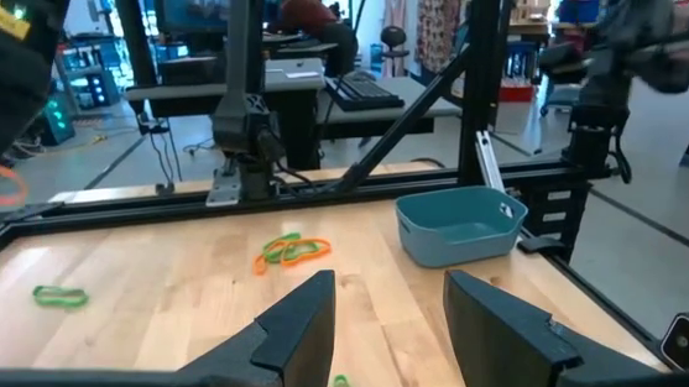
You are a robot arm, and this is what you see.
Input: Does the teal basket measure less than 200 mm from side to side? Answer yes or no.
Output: Yes.
